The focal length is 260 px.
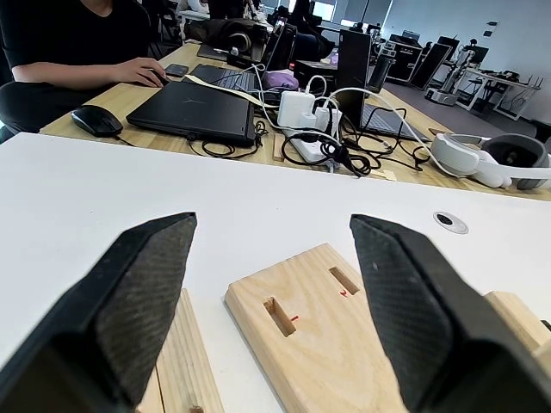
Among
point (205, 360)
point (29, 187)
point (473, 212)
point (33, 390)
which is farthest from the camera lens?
point (473, 212)

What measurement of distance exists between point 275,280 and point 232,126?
425 millimetres

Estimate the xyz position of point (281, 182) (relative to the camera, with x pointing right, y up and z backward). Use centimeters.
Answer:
(1.4, 5.4, -46.1)

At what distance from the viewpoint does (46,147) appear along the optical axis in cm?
40.6

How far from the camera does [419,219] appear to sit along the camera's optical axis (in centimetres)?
44.9

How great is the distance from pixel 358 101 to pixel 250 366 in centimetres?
75.9

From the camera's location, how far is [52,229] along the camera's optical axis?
28.8cm

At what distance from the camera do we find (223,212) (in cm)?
36.8

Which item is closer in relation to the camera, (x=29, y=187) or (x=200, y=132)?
(x=29, y=187)

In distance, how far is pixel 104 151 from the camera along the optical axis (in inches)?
16.90

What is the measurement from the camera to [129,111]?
1.946 feet

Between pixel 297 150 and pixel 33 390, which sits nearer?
pixel 33 390

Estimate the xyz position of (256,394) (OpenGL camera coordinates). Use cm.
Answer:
(-1.4, -13.9, -20.1)

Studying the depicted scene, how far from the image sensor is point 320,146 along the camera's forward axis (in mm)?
523

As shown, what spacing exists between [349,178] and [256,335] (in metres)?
0.39

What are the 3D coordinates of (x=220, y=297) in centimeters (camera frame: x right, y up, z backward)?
(-5.3, -8.4, -26.2)

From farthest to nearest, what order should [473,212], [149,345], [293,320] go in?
[473,212] → [293,320] → [149,345]

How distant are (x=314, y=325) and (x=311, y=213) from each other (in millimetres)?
201

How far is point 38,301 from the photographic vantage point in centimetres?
22.6

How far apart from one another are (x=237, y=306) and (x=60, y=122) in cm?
51.1

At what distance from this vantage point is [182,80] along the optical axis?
851mm

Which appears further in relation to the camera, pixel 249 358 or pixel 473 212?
pixel 473 212

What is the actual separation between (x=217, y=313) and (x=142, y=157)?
12.35 inches
